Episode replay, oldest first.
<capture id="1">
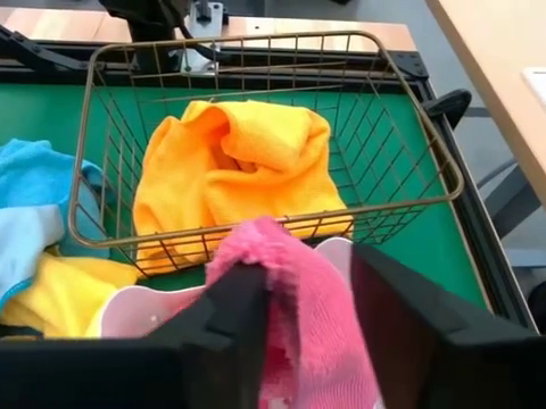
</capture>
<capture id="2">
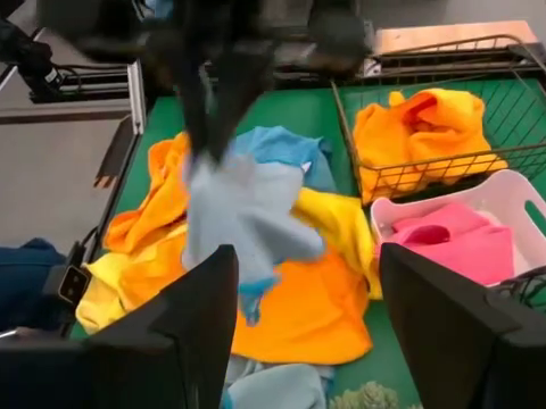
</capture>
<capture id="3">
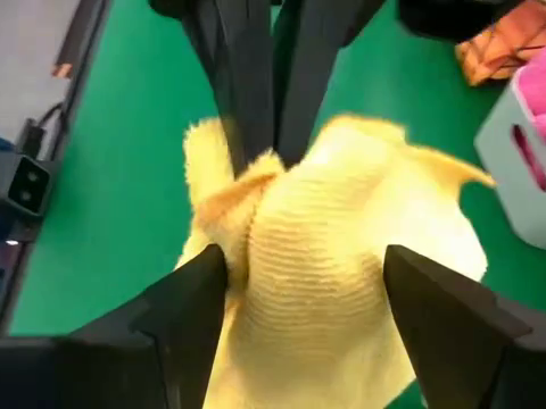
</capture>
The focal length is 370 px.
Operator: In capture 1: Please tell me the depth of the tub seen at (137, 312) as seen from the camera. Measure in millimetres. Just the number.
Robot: 270
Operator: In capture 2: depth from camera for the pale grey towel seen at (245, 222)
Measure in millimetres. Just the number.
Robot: 236
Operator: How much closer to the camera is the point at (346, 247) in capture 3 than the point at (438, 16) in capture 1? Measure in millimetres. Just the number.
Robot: 591
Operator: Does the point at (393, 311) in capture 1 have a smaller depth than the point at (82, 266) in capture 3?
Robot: Yes.
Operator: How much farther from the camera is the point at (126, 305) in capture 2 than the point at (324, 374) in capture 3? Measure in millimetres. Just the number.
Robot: 302
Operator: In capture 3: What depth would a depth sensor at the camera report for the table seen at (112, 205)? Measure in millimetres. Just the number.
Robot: 339
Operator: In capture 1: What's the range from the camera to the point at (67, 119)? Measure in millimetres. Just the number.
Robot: 468
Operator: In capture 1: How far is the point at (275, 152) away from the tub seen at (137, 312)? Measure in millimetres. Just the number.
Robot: 161
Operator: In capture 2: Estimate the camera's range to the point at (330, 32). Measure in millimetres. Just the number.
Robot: 200
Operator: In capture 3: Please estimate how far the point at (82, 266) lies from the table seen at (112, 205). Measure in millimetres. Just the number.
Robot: 60
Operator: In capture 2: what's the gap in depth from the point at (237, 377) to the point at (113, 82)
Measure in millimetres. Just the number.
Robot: 389
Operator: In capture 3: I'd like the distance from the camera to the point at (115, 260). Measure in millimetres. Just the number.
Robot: 319
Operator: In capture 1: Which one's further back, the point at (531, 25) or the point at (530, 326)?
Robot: point at (531, 25)
